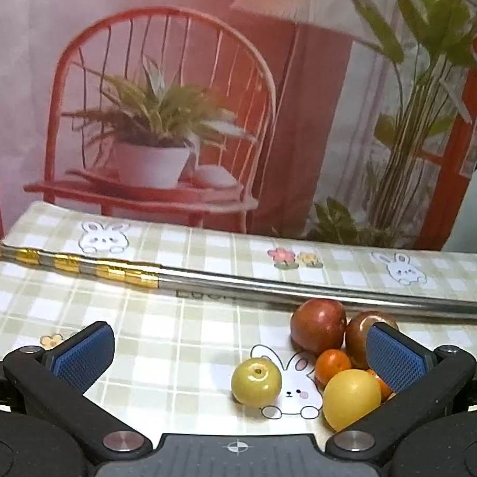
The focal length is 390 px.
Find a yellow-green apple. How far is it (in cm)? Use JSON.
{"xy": [256, 383], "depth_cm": 31.8}
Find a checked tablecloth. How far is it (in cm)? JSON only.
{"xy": [167, 330], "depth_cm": 40.0}
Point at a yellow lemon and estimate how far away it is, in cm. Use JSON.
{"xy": [352, 398], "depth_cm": 31.1}
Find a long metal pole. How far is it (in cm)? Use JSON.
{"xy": [298, 288], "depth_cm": 45.5}
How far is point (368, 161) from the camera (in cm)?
74.4
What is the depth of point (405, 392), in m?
0.074
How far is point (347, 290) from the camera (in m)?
0.463
